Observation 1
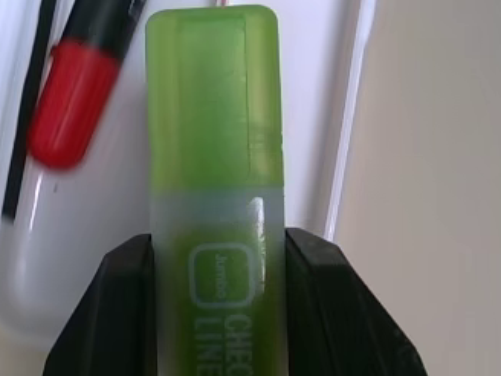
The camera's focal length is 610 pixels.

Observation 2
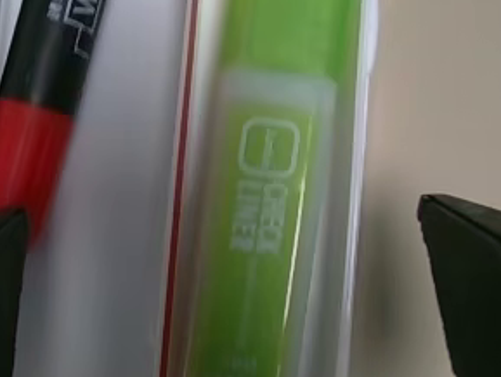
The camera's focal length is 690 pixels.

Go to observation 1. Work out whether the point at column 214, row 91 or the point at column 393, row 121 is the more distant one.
point at column 393, row 121
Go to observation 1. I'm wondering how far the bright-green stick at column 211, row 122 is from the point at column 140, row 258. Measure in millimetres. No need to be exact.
27
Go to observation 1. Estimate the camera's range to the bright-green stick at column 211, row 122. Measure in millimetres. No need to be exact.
107
